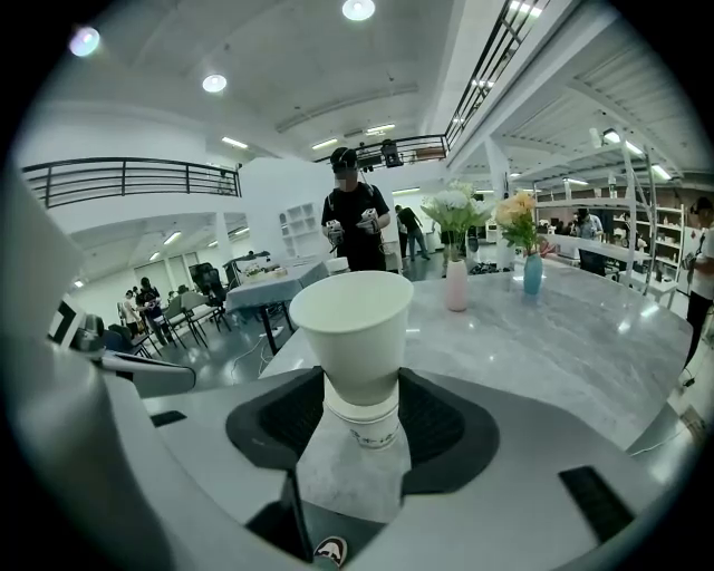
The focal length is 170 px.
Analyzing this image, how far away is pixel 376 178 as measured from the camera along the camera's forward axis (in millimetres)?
3225

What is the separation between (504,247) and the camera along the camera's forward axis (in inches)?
89.03

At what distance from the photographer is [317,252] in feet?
12.057

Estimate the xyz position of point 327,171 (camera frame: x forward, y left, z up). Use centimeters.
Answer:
(323.8, 72.2, 256.1)

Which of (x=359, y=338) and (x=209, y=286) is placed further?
(x=209, y=286)

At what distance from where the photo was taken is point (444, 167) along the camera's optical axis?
389.2cm

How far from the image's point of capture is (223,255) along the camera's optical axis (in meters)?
3.404

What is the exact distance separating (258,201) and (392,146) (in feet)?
13.129

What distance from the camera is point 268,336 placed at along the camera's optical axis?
58.31 inches

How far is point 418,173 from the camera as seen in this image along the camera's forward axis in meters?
4.095

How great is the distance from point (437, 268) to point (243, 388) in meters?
3.921

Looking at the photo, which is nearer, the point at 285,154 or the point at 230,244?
the point at 230,244

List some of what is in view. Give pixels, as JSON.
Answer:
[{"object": "cup", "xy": [350, 325]}]

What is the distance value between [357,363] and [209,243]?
5.493 metres

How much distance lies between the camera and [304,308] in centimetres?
9.3

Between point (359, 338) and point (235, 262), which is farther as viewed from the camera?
point (235, 262)

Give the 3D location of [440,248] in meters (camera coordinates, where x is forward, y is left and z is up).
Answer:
(4.993, -2.530, 1.259)

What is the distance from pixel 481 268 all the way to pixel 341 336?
10.515 ft
